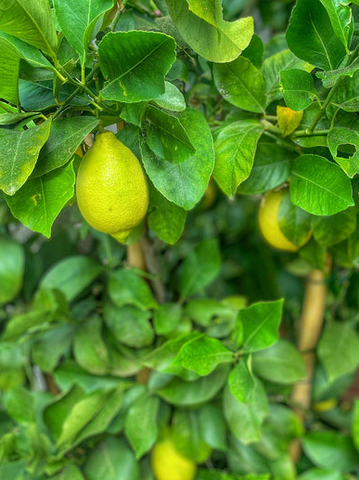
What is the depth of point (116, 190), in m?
0.43
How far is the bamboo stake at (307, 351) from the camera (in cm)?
86.3
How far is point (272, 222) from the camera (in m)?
0.58
